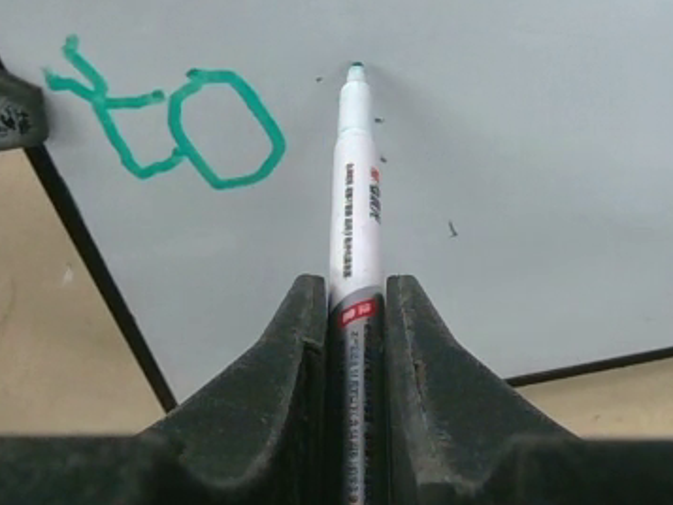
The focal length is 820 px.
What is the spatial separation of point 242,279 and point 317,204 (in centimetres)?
3.7

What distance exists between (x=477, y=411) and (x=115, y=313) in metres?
0.19

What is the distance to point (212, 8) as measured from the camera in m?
0.19

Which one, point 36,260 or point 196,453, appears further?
point 36,260

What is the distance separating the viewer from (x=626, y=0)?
0.20 m

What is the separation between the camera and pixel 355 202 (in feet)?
0.53

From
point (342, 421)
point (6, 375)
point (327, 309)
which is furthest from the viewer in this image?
point (6, 375)

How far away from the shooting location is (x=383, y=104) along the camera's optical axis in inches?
8.45

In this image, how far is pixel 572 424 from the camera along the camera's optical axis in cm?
32.0

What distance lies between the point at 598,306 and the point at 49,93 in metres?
0.18

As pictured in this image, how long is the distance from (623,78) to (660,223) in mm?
58

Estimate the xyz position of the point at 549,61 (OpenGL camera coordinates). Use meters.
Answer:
(0.055, 0.050, -0.209)

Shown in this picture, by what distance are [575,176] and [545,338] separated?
2.77 inches

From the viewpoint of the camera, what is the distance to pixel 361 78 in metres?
0.19

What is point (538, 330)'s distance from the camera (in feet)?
0.92

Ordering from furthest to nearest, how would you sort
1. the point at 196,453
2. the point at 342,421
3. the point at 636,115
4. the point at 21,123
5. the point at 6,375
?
the point at 6,375 > the point at 636,115 > the point at 21,123 > the point at 342,421 > the point at 196,453

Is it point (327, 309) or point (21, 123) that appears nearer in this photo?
point (327, 309)

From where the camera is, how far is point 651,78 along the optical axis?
0.21m

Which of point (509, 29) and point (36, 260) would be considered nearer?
point (509, 29)

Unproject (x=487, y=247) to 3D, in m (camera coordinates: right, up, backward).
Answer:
(0.047, 0.002, -0.252)

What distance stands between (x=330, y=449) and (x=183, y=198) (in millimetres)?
133

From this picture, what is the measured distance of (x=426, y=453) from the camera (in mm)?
74

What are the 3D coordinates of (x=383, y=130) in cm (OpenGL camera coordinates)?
(1.3, 3.3, -22.0)
